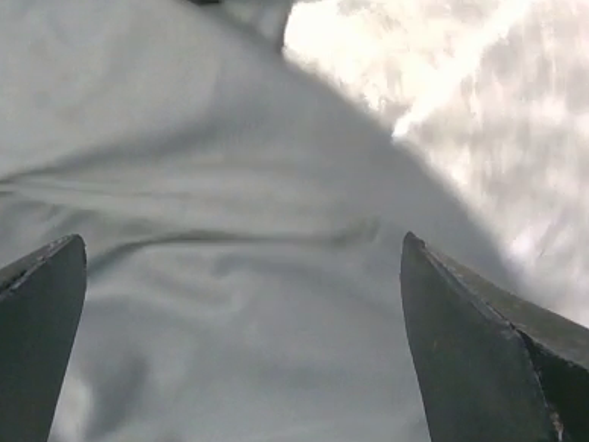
Is the separation between the spot at 348,339 and the camera under 15cm? Reply YES or NO.
Answer: NO
What's nearer the camera in this picture, the spot at 339,400 or the spot at 44,404?
Answer: Pretty sure it's the spot at 44,404.
In this image, is the spot at 137,154 over 11cm away from the camera? Reply YES or NO.
Answer: YES
I'd like the distance from the camera to the spot at 2,306. I need it in centimetres.
Answer: Looks like 10.0cm.
distance camera the spot at 96,303
I need it in centimetres.
Answer: 28.9cm from the camera.
What's the range from the camera to the spot at 249,236? I need it in centimetres.
Answer: Roughly 27.0cm.
